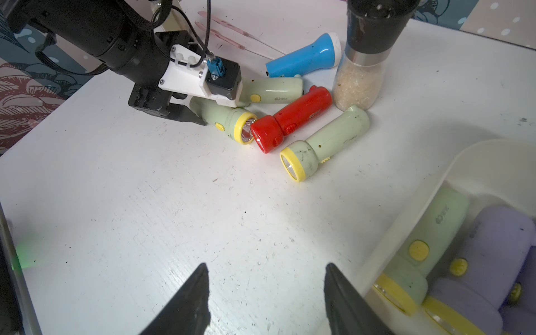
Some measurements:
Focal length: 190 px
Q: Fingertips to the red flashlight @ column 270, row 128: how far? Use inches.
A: 7.3 inches, roughly.
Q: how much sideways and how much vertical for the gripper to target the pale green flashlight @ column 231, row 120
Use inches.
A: 2.0 inches left and 0.9 inches up in the gripper's frame.
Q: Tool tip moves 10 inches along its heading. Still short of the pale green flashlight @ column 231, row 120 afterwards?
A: nope
